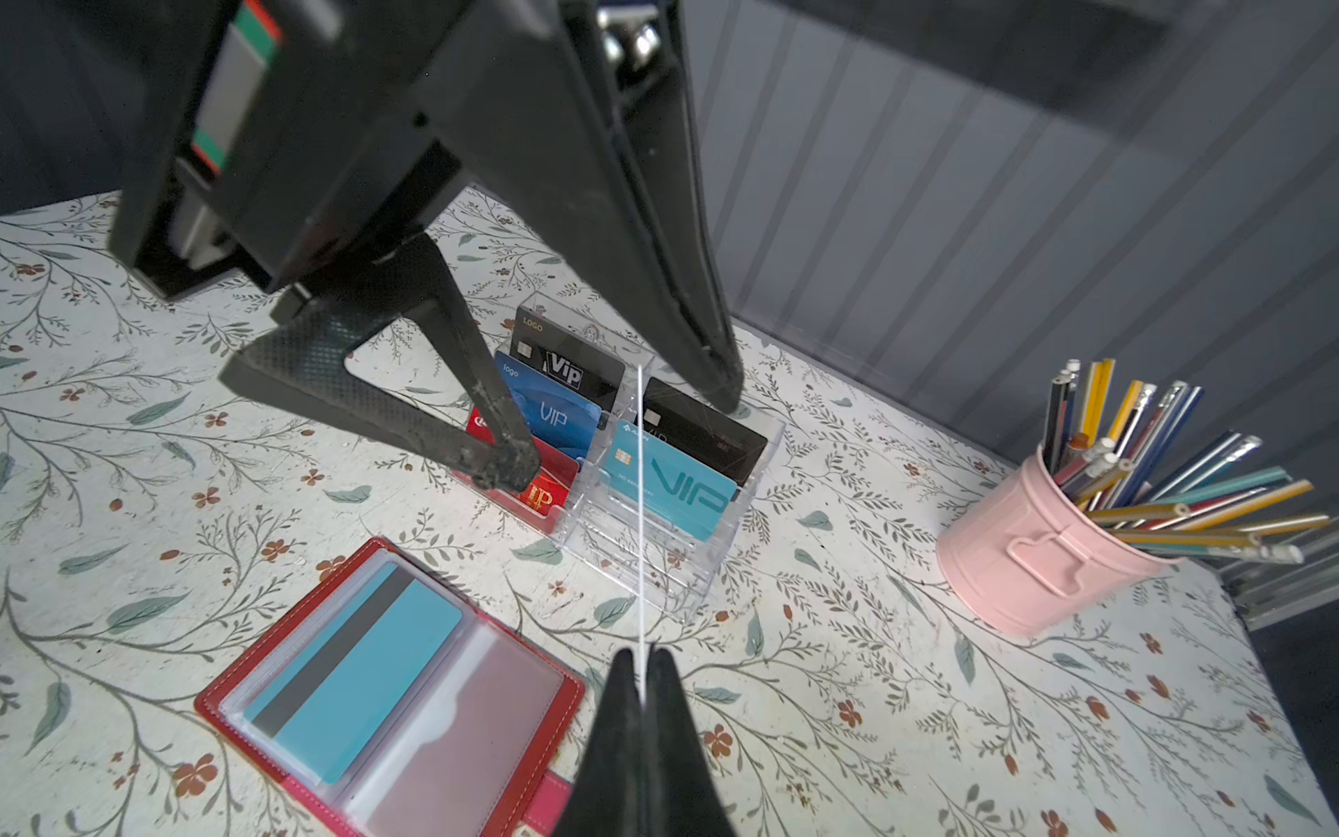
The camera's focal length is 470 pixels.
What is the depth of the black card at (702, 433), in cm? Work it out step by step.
Actual size ≈ 8.4 cm
Opposite edges: (643, 400), (756, 463)
Apparent size = √((756 − 643)² + (463 − 400)²) = 129 px
Depth = focal length × actual size ÷ apparent size = 470 × 8.4 ÷ 129 = 30.6 cm
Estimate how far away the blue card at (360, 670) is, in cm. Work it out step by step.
Actual size ≈ 5.4 cm
Opposite edges: (317, 635), (398, 702)
Apparent size = √((398 − 317)² + (702 − 635)²) = 105 px
Depth = focal length × actual size ÷ apparent size = 470 × 5.4 ÷ 105 = 24.2 cm
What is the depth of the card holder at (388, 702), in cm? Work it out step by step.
Actual size ≈ 15.6 cm
Opposite edges: (275, 625), (525, 803)
Apparent size = √((525 − 275)² + (803 − 625)²) = 307 px
Depth = focal length × actual size ÷ apparent size = 470 × 15.6 ÷ 307 = 23.9 cm
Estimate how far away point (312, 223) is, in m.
0.075
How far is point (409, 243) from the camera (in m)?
0.143
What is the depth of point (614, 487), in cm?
33.3
